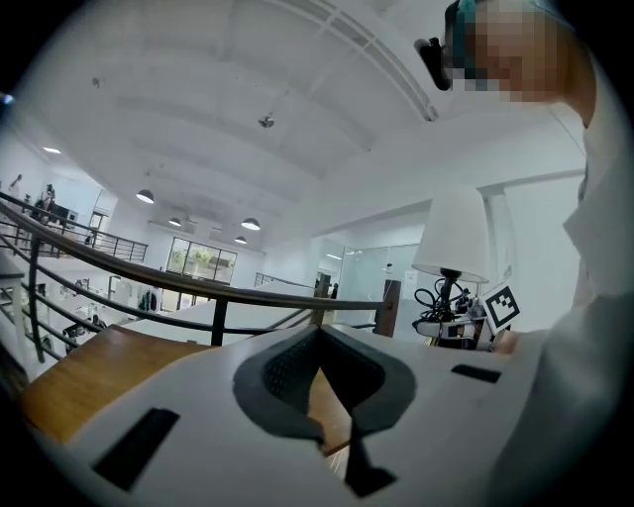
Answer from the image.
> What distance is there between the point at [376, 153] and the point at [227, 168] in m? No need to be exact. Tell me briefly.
They're about 3.9 meters apart.
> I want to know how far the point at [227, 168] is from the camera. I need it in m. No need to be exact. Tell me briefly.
About 3.5 meters.
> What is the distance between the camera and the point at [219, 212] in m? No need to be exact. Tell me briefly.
The point at [219, 212] sits about 5.8 meters away.
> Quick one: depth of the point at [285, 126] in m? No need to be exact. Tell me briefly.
Looks like 2.3 meters.
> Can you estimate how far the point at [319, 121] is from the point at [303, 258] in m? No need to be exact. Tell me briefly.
They're about 3.3 meters apart.
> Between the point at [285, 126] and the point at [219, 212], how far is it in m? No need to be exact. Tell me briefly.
About 5.1 meters.
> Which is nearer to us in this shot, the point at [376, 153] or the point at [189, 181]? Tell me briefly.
That's the point at [376, 153].
